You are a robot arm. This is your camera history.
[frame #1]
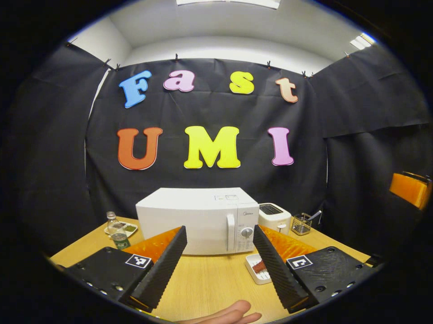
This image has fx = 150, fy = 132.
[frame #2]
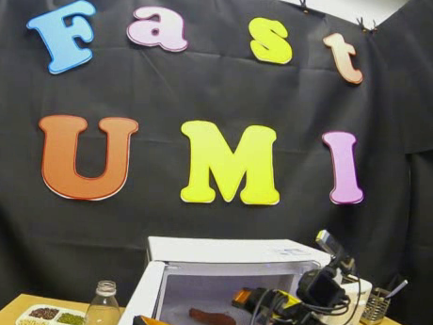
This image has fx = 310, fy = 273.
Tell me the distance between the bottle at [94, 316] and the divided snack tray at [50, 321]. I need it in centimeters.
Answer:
About 24.9 cm
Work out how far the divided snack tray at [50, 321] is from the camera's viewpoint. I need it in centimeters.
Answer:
About 48.3 cm
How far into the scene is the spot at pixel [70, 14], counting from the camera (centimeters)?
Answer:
About 92.7 cm
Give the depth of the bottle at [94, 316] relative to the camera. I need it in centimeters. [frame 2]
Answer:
About 35.3 cm
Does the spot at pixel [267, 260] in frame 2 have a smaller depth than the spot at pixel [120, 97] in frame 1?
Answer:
Yes
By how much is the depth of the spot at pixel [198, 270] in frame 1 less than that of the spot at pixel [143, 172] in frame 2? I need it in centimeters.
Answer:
55.6 cm
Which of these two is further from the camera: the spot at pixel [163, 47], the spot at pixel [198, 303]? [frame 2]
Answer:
The spot at pixel [163, 47]
